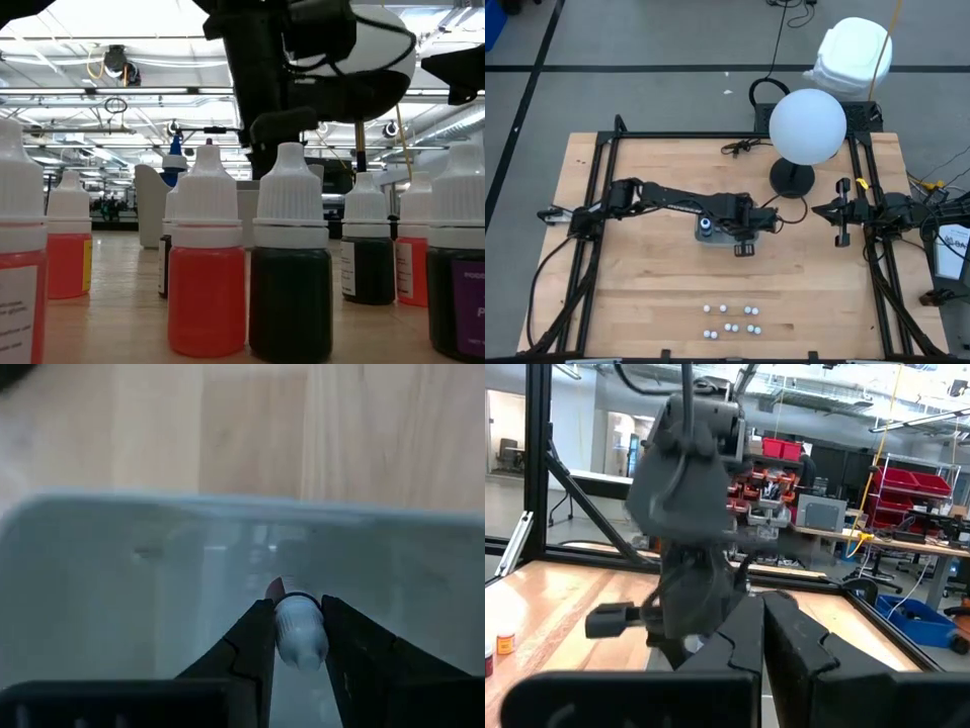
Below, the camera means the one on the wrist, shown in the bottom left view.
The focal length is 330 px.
Q: Determine whether the white-capped dropper bottle at 300,631 is located at a distance greater than 15 cm from the camera.
A: no
Q: Estimate depth: the spot at pixel 368,596. Measure in cm. Leave out the unit.
A: 13.8
Q: closest to cam between the spot at pixel 41,699 and the spot at pixel 194,394?
A: spot at pixel 41,699
Q: Calculate the distance from the spot at pixel 200,565 to the white-capped dropper bottle at 300,631. Measure in cm. Leave out the unit.
A: 7.4
